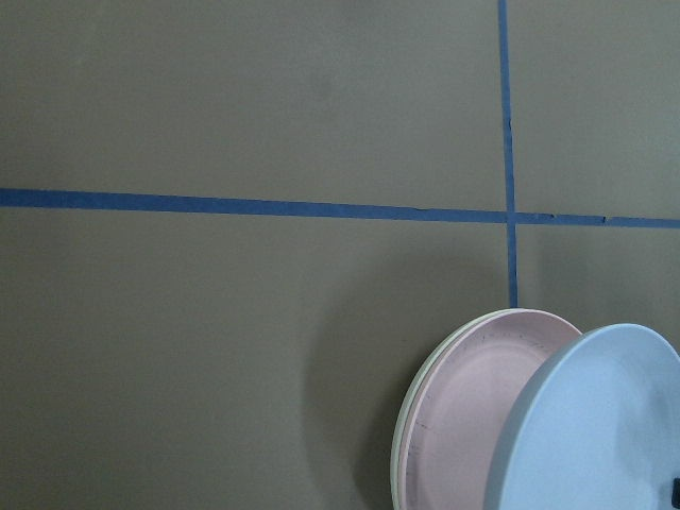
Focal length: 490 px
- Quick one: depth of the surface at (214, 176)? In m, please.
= 0.316
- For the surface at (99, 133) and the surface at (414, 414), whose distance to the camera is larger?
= surface at (414, 414)
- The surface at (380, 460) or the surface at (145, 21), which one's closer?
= surface at (145, 21)
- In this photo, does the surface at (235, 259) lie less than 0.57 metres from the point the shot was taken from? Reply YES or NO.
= YES
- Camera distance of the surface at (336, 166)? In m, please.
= 0.355
